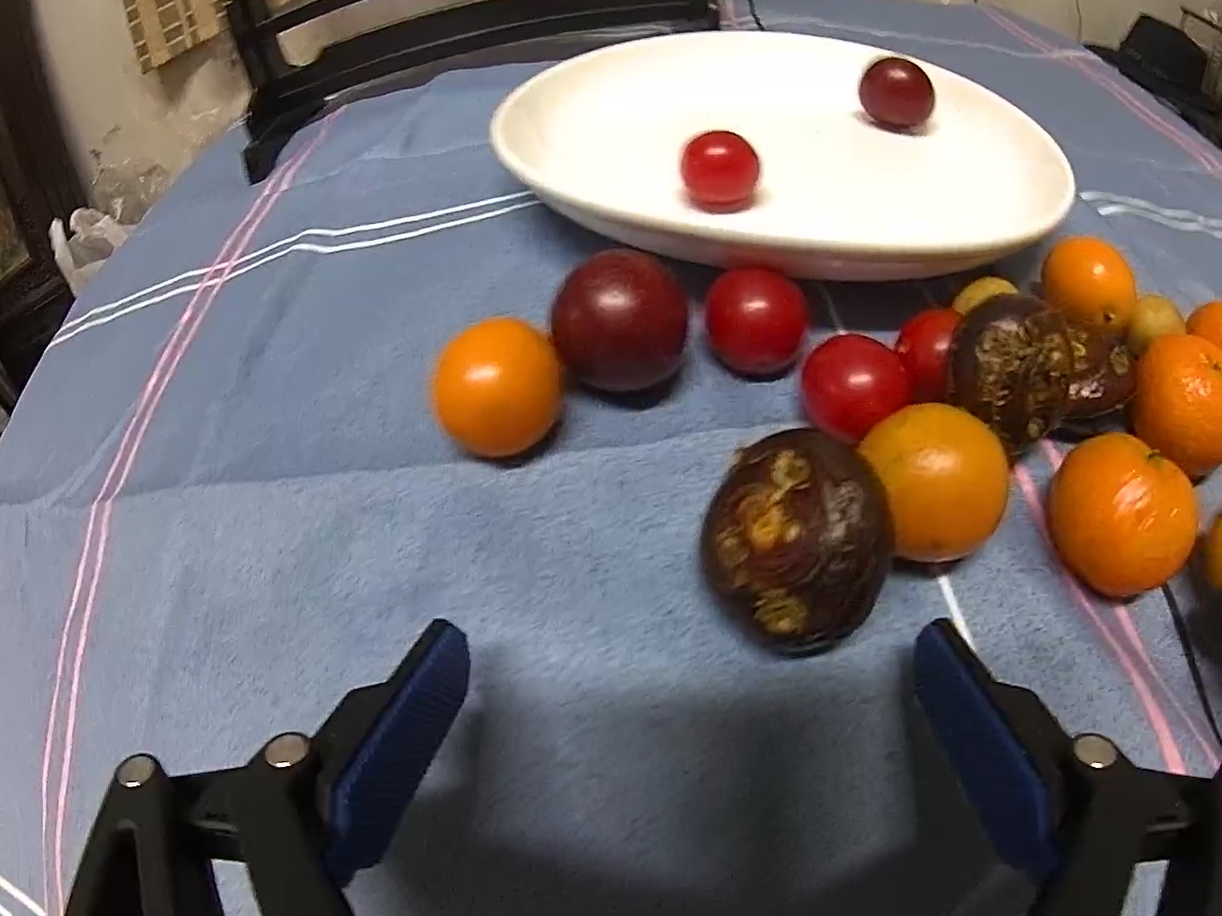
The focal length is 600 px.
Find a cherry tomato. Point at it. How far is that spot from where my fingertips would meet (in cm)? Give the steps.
Where the fingertips would meet: at (688, 623), depth ≈ 13.1 cm
Cherry tomato: at (852, 377), depth ≈ 14.7 cm
Forward = object depth - fingertip depth = 14.7 - 13.1 = 1.6 cm
Right of the fingertips ≈ 4.2 cm
Down from the fingertips ≈ -5.8 cm
Total distance = √(forward² + right² + down²) = √(1.6² + 4.2² + (-5.8)²) = 7.3 cm
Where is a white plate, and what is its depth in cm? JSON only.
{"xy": [852, 197], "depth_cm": 22.5}
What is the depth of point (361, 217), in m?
0.242
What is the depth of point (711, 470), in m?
0.155
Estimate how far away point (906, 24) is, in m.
0.444
